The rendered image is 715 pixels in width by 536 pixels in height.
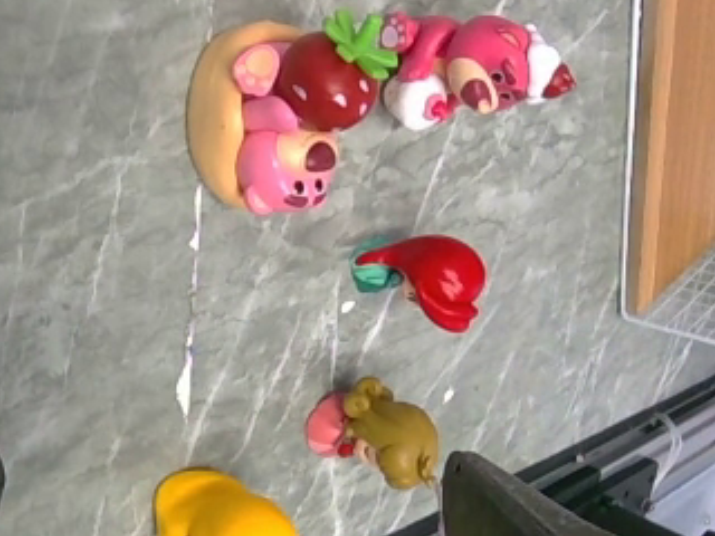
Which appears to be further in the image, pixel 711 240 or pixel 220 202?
pixel 711 240

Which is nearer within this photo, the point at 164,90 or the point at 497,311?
the point at 164,90

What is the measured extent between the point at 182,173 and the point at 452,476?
0.598 ft

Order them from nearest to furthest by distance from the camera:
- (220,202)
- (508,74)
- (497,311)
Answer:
(220,202) < (508,74) < (497,311)

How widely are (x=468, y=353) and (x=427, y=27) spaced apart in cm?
18.2

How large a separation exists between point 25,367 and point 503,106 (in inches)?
7.88

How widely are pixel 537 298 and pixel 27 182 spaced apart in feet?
1.047

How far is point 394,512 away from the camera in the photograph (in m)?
0.451

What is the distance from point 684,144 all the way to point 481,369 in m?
0.198

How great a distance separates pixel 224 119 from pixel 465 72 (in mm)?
99

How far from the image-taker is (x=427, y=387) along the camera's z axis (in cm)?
44.1

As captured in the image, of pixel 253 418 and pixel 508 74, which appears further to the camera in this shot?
pixel 253 418

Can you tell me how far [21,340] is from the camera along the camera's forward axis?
0.262 m

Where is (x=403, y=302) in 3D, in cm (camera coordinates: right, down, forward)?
(2.0, 1.6, 40.7)

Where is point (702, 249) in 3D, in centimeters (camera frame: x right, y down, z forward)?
(23.3, -1.1, 62.9)

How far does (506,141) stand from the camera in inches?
17.14

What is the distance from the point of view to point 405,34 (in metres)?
0.340

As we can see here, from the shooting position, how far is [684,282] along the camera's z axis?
619 mm

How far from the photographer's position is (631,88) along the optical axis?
1.672ft

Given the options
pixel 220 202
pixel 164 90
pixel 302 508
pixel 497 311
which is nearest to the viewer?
pixel 164 90

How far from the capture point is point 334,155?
0.292m

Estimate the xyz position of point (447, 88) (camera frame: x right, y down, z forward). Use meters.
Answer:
(0.033, -0.068, 0.349)

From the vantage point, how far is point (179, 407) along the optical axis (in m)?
0.319
